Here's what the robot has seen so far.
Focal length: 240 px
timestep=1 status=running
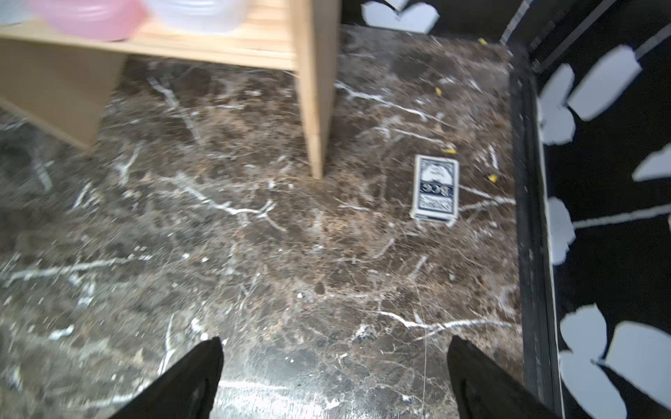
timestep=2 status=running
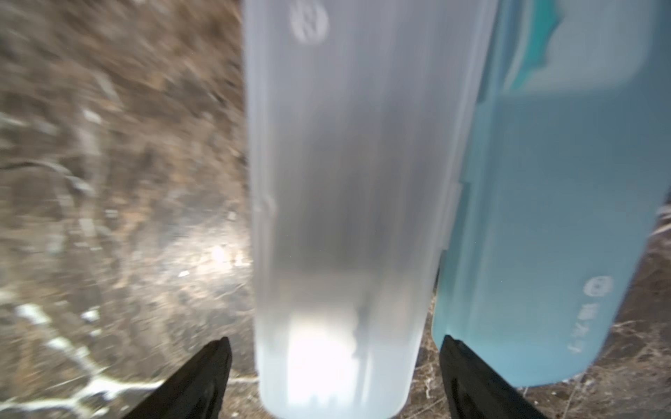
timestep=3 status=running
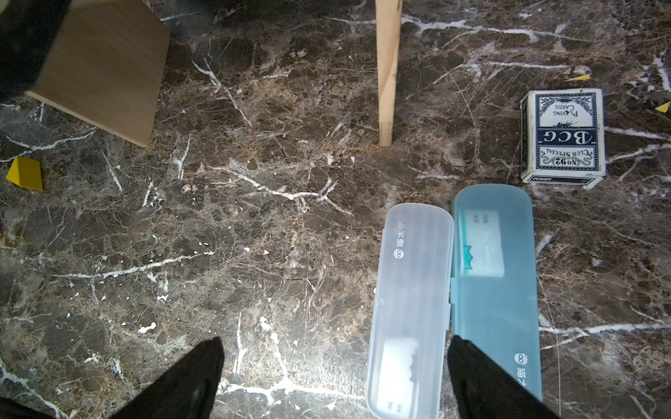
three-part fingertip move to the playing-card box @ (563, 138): right by 24 cm, then up by 5 cm, then forward by 19 cm
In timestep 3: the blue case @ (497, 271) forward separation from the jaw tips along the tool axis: 13 cm
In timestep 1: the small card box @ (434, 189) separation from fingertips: 32 cm
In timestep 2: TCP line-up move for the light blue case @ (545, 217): right by 9 cm, then up by 4 cm
